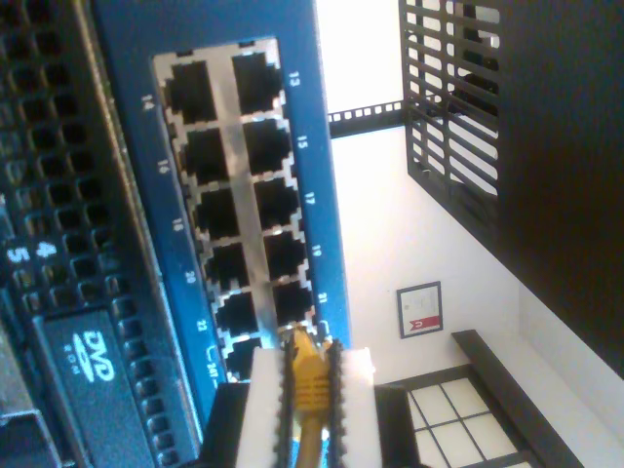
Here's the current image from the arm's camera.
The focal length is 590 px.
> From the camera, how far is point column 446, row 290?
approximately 5.29 metres
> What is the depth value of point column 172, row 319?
approximately 0.14 metres
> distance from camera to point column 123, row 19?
approximately 0.12 metres
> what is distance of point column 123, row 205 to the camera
approximately 0.12 metres
